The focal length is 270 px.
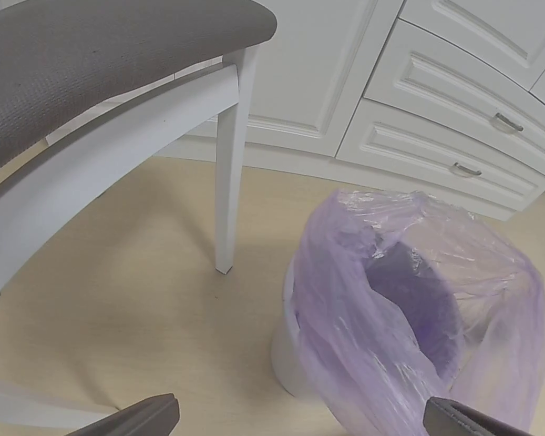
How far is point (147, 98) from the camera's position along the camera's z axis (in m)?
0.181

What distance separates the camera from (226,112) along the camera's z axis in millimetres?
285

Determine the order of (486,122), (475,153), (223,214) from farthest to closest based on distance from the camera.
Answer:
(475,153) → (486,122) → (223,214)

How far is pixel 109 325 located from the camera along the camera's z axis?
421 mm

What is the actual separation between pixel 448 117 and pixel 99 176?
71.1 cm

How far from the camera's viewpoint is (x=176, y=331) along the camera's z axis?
438 millimetres

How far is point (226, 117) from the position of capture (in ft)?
0.951

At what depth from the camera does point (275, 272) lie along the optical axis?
55.3 cm

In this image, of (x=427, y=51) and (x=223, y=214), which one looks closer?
(x=223, y=214)

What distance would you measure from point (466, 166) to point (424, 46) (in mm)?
395

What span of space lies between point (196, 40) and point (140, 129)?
0.068m

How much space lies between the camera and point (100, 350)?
39.0 cm

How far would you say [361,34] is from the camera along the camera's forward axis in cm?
47.4

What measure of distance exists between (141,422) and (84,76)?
13.3 cm

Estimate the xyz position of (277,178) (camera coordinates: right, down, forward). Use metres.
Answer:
(0.012, -0.107, 0.743)

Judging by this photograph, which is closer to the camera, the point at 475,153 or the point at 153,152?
the point at 153,152

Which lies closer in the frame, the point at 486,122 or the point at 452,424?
the point at 452,424

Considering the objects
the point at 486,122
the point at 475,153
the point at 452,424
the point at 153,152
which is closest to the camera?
the point at 452,424

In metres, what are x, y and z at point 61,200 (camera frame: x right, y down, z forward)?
(-0.120, -0.014, 0.136)

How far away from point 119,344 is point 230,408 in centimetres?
22.1

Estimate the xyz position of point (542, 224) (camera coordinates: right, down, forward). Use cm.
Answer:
(131.8, -2.9, 97.3)

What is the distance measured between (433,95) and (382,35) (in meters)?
0.186

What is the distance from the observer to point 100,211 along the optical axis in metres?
0.578
